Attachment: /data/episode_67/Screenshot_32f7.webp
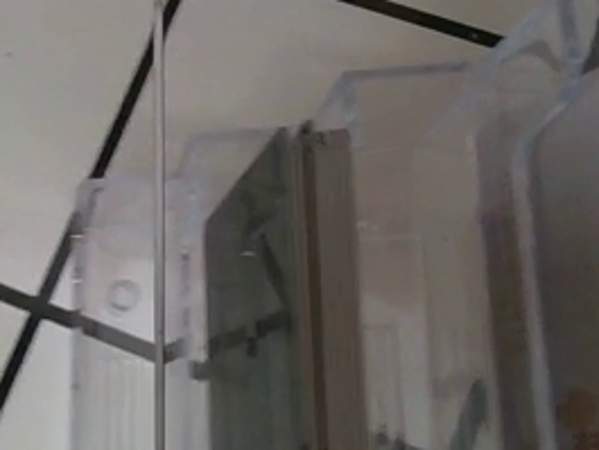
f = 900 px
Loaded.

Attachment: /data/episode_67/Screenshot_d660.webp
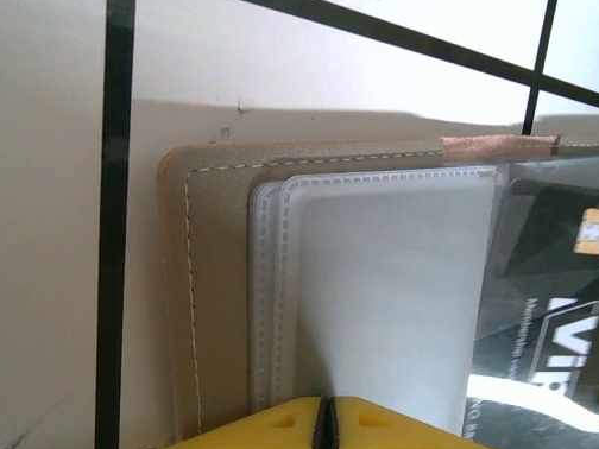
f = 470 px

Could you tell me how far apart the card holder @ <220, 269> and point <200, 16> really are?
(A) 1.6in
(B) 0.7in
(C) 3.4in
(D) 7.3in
(A)
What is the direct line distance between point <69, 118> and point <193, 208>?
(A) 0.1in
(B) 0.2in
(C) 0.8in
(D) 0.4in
(C)
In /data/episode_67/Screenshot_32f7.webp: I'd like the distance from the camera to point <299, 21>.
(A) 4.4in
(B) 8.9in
(B)
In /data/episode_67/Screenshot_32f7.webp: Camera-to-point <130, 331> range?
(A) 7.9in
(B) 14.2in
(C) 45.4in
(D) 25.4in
(A)
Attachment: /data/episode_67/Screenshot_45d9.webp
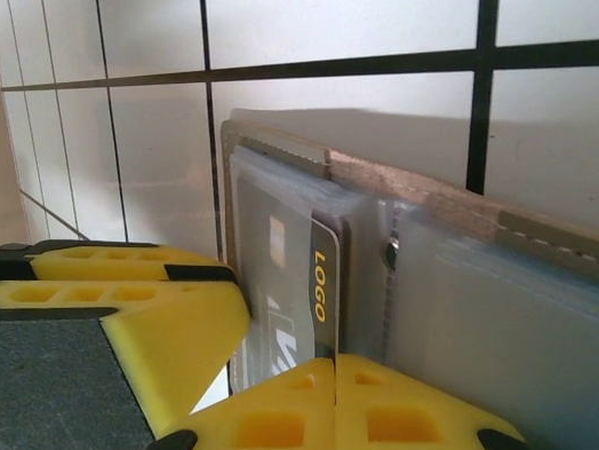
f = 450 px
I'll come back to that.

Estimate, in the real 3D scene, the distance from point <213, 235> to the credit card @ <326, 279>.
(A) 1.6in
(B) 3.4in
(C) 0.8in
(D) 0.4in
(B)
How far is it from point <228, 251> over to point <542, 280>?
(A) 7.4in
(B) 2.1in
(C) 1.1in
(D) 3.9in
(D)
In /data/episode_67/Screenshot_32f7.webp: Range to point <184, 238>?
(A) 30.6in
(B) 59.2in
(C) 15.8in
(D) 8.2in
(D)
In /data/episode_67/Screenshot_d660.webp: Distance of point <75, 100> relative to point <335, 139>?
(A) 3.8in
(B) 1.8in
(B)
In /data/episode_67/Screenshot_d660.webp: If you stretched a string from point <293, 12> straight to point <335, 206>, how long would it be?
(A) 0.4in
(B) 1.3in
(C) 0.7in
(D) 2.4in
(B)
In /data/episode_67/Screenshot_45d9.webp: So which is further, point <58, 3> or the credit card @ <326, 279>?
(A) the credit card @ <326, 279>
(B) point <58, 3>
(B)
